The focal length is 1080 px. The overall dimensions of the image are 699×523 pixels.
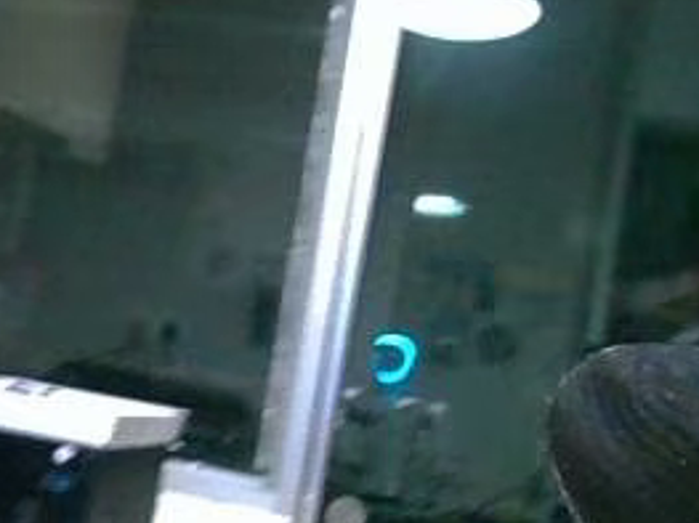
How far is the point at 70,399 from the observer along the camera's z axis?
2.464ft

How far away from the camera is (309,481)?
1.050 meters

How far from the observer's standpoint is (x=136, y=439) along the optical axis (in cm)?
77.0

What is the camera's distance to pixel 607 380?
0.095m

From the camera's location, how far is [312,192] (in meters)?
1.082

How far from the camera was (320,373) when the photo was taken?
105.6cm

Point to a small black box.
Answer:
[27, 511]
